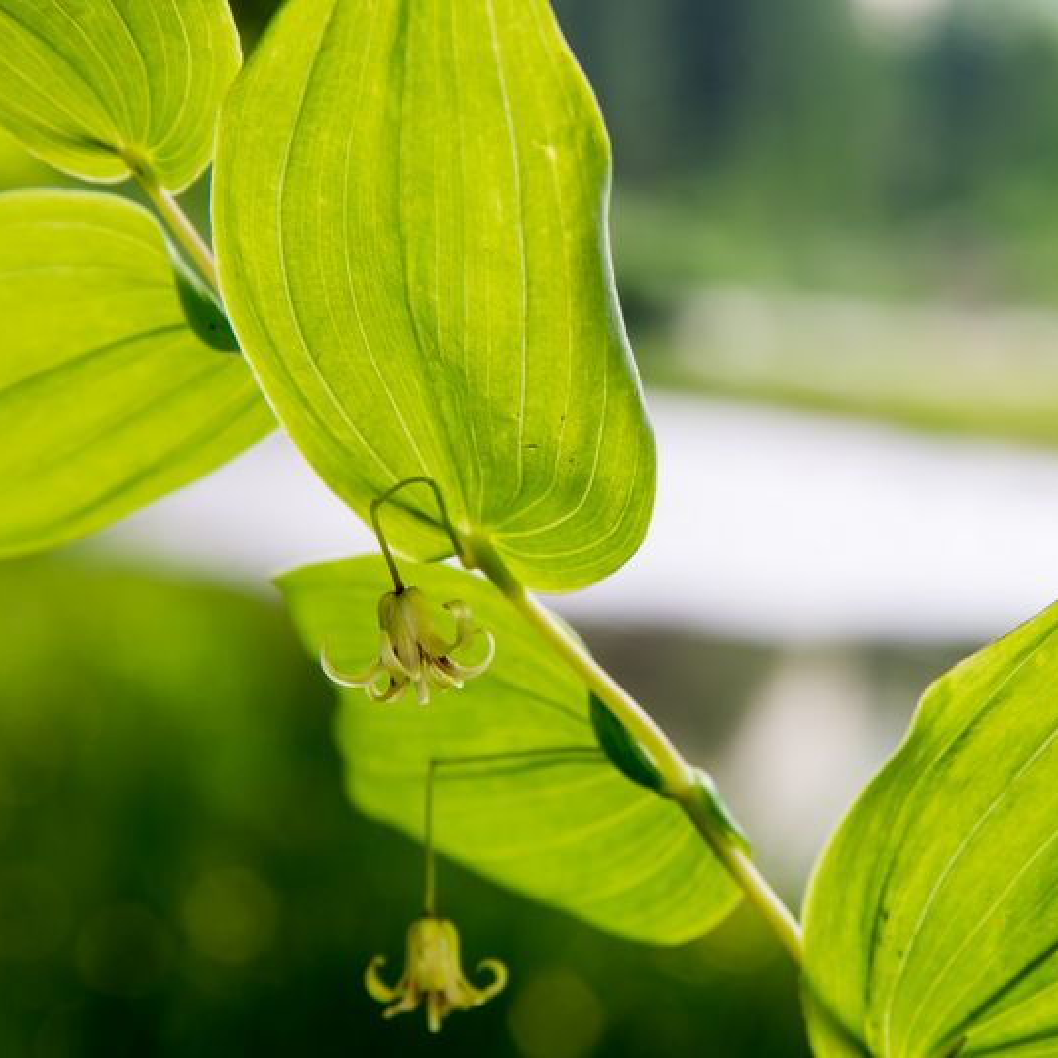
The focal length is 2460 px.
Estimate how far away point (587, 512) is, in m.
0.179
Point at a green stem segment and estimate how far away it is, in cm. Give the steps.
Location: (658, 755)
Edges: (476, 541), (801, 961)
Apparent size = √((801 − 476)² + (961 − 541)²) = 531 px
Actual size ≈ 4.0 cm
Depth = focal length × actual size ÷ apparent size = 2460 × 4.0 ÷ 531 = 18.5 cm
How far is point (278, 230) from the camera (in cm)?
16.8
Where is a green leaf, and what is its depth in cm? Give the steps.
Location: (510, 767)
Edges: (284, 577), (700, 934)
Apparent size = √((700 − 284)² + (934 − 577)²) = 548 px
Actual size ≈ 5.0 cm
Depth = focal length × actual size ÷ apparent size = 2460 × 5.0 ÷ 548 = 22.4 cm
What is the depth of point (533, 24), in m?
0.157
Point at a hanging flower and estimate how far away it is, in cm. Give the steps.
Location: (417, 648)
Edges: (329, 678), (486, 629)
Apparent size = √((486 − 329)² + (678 − 629)²) = 164 px
Actual size ≈ 1.2 cm
Depth = focal length × actual size ÷ apparent size = 2460 × 1.2 ÷ 164 = 18.0 cm
